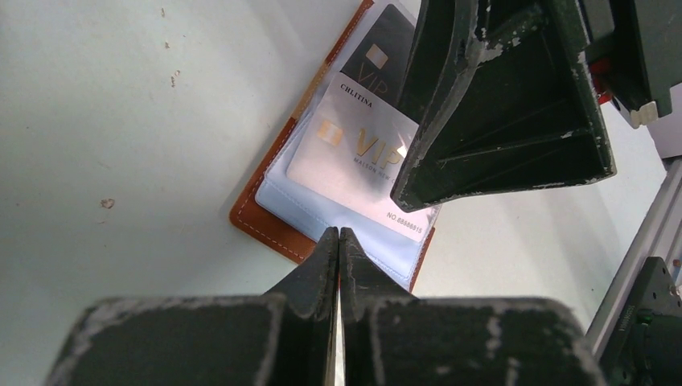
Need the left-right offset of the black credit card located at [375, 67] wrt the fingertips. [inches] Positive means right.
0.7
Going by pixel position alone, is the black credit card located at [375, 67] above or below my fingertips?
above
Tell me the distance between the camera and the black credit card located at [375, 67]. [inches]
7.2
